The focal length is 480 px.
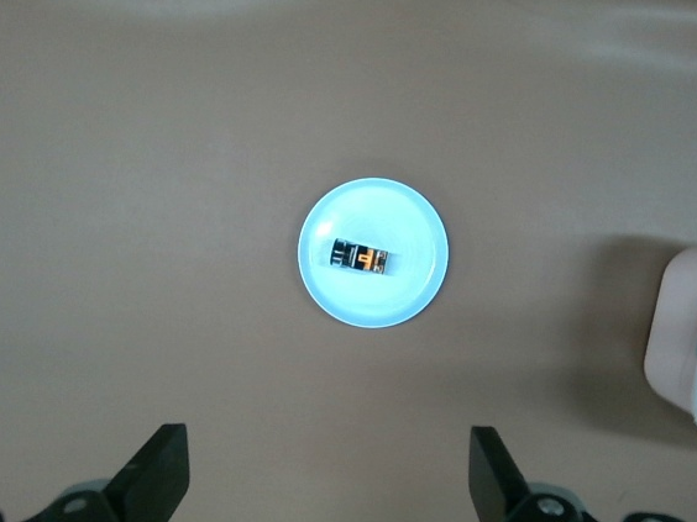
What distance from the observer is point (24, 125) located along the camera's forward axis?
0.624m

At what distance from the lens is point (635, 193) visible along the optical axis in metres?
0.598

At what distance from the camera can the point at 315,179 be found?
61.2 centimetres

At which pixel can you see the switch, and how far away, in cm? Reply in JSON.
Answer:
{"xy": [361, 257], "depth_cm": 57.3}

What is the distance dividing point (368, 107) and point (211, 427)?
45.9 cm

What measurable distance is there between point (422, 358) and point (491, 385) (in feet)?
0.314

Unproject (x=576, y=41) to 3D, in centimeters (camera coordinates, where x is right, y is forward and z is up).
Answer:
(28.6, 59.7, 27.6)

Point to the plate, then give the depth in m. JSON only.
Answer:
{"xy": [378, 305], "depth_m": 0.608}

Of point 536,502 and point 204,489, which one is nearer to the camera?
point 536,502

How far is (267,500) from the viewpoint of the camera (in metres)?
0.620

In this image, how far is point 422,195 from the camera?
607mm

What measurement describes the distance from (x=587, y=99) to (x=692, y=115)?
134 mm

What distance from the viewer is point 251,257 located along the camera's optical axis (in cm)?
61.6

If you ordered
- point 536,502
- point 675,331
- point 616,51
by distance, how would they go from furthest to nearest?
1. point 616,51
2. point 675,331
3. point 536,502

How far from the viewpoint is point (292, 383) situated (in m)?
0.617

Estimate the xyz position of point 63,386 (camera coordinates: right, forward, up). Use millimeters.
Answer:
(-374, 628, -165)

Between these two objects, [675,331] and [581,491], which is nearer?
[675,331]

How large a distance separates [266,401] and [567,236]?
1.446ft

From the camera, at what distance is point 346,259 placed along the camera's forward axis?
0.577 m
